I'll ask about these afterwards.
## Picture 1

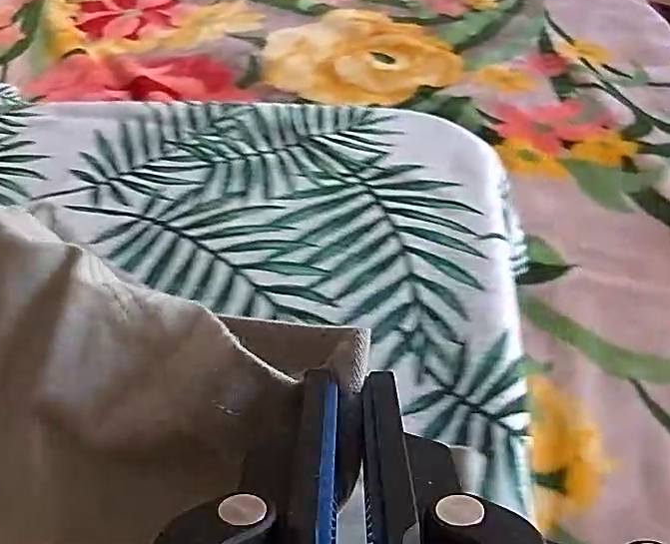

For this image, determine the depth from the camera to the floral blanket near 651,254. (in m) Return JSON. {"estimate_m": 0.588}
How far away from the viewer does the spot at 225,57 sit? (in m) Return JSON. {"estimate_m": 0.875}
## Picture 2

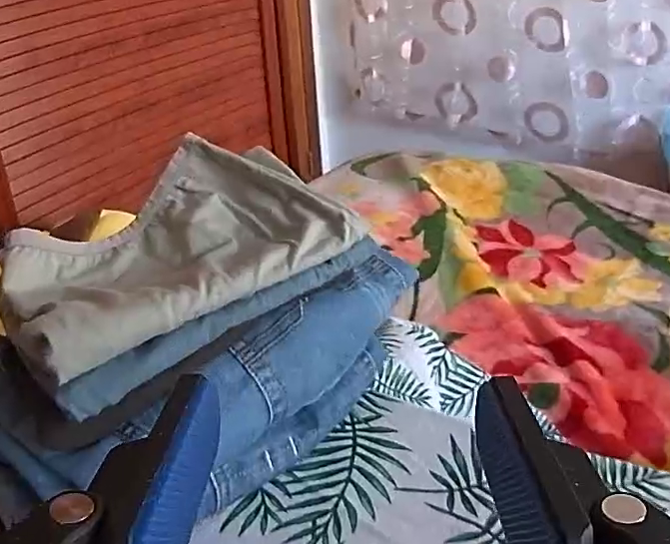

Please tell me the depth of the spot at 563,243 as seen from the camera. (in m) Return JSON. {"estimate_m": 1.079}
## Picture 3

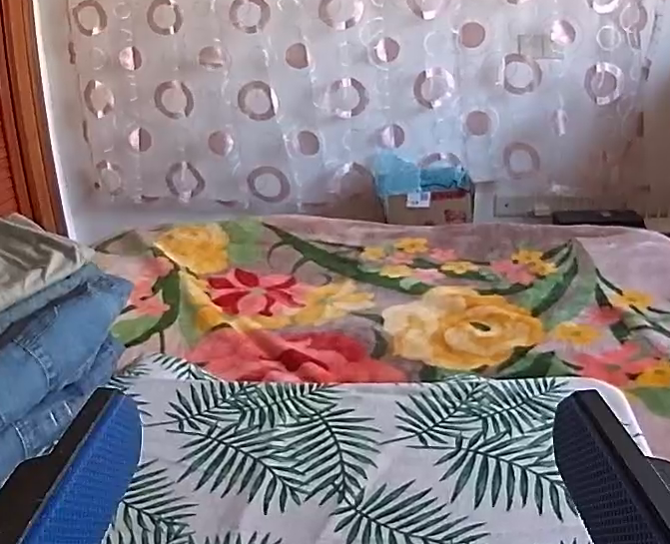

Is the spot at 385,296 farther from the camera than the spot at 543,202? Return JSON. {"estimate": false}
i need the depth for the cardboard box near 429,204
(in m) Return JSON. {"estimate_m": 1.924}
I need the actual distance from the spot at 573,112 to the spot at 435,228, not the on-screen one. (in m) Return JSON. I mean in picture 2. {"estimate_m": 1.024}
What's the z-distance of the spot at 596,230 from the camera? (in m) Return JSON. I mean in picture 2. {"estimate_m": 1.101}
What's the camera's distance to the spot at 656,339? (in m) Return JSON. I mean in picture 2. {"estimate_m": 0.820}
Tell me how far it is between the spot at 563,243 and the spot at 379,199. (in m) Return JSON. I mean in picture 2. {"estimate_m": 0.349}
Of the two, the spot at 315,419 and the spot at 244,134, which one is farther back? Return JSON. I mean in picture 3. {"estimate": "spot at 244,134"}
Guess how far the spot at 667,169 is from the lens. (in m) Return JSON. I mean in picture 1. {"estimate_m": 0.686}
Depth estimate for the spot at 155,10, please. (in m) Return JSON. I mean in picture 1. {"estimate_m": 0.988}
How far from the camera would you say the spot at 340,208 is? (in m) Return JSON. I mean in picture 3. {"estimate_m": 2.199}
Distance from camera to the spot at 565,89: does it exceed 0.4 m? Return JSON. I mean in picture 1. {"estimate": true}
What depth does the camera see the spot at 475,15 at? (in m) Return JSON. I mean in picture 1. {"estimate_m": 0.975}
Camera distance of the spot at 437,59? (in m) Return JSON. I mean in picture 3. {"estimate_m": 1.975}
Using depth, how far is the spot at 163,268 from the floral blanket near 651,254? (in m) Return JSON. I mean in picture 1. {"estimate_m": 0.523}
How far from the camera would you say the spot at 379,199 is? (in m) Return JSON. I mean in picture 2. {"estimate_m": 1.168}
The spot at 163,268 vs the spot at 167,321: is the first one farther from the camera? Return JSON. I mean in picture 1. {"estimate": true}
